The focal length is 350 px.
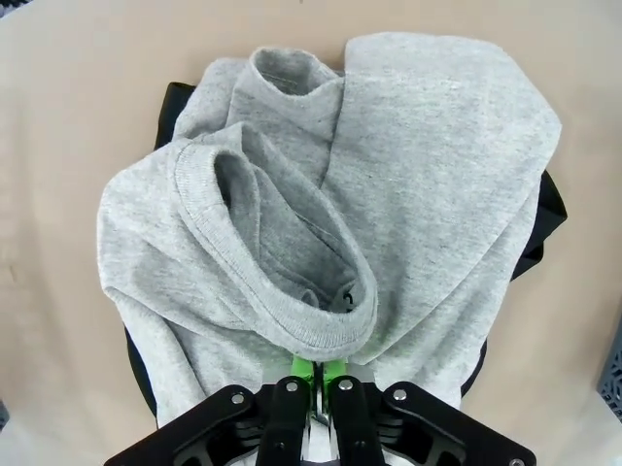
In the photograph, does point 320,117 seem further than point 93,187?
No

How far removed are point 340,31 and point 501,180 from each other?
0.361ft

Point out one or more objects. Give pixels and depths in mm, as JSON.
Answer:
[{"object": "plain black fabric garment", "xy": [549, 204], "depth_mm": 155}, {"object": "light heather-grey sweatshirt", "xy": [428, 174], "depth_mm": 140}]

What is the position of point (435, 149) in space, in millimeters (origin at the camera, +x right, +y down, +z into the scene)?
(52, -35, 135)

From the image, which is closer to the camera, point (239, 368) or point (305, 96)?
point (305, 96)

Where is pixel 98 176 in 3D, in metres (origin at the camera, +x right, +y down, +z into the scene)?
(-0.123, -0.034, 0.178)

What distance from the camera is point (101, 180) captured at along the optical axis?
7.04 inches

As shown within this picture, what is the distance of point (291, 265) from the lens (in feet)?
0.465

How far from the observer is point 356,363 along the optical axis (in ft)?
0.502

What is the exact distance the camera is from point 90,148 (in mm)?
173

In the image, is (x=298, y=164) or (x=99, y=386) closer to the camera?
(x=298, y=164)

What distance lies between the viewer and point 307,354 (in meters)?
0.117

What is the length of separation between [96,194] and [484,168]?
0.206 m

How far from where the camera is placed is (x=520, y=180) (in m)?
0.134

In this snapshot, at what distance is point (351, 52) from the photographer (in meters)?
0.138

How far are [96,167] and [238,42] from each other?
107mm

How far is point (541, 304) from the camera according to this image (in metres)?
0.212

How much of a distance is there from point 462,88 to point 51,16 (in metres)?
0.242
